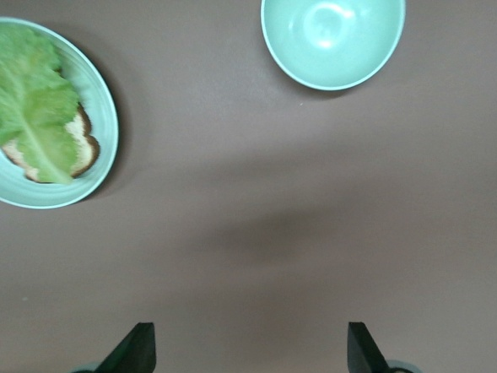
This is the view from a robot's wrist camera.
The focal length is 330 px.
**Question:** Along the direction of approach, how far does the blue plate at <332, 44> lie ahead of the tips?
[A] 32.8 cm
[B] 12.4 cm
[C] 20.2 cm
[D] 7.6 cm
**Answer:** C

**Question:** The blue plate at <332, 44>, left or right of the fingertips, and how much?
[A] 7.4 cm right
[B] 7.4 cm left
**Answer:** A

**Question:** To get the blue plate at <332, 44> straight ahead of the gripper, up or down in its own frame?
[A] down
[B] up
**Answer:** B

